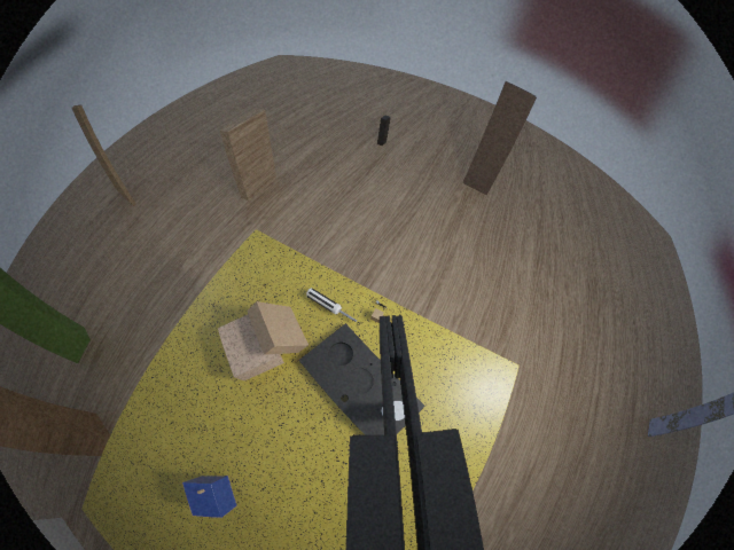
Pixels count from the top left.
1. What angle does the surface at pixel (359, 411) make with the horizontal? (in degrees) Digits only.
0
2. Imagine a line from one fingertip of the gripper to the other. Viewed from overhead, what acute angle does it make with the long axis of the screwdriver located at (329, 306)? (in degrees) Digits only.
32
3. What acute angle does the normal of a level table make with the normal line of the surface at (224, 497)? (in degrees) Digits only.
90
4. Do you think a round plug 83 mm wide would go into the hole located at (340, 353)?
no
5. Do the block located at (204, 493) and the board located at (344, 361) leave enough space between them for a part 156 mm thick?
yes
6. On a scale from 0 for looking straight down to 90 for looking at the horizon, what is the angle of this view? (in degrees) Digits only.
30
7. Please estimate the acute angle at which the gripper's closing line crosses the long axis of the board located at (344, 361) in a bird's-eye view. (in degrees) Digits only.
48
